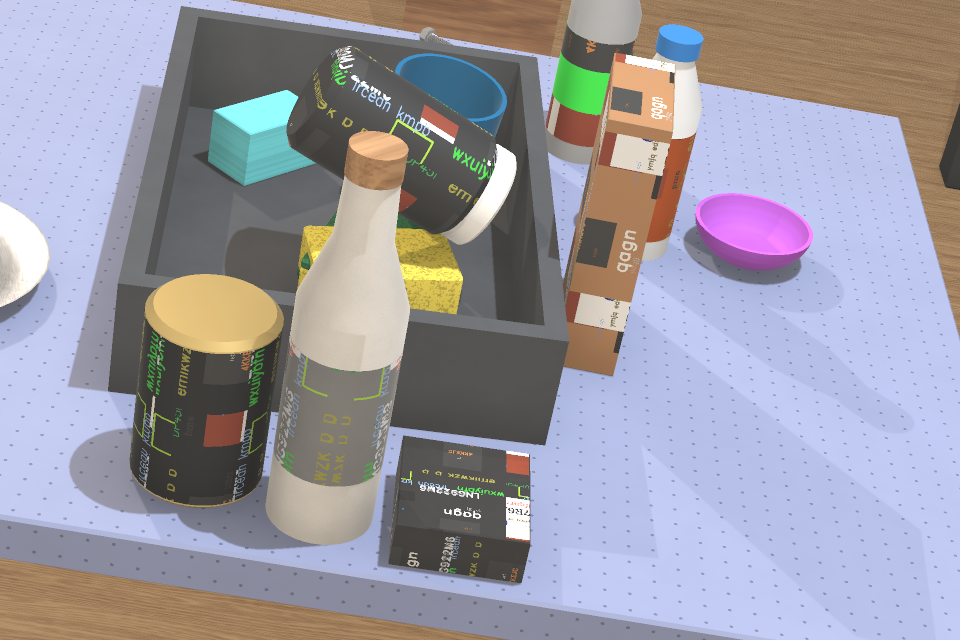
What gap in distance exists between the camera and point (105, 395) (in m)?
1.225

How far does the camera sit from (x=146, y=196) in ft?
4.185

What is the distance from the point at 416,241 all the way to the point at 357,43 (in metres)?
0.223

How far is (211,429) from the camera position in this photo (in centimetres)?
111.9

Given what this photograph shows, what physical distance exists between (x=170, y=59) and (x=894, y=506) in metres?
0.570

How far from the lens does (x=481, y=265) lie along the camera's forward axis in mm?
1417

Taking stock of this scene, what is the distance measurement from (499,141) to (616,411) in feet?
1.074

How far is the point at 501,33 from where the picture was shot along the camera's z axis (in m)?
3.249

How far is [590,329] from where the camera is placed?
1.317 metres

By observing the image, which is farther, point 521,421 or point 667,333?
point 667,333

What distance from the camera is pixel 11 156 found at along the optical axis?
143.9 centimetres

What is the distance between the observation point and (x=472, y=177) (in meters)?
1.299

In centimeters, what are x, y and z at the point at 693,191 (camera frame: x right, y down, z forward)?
(15.9, -9.6, 156.6)

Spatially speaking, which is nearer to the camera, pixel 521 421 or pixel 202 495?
pixel 202 495

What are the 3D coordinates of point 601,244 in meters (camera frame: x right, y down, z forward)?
(0.074, -0.046, 1.285)

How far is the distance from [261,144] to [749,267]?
348mm

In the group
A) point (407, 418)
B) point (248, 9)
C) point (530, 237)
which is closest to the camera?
point (407, 418)
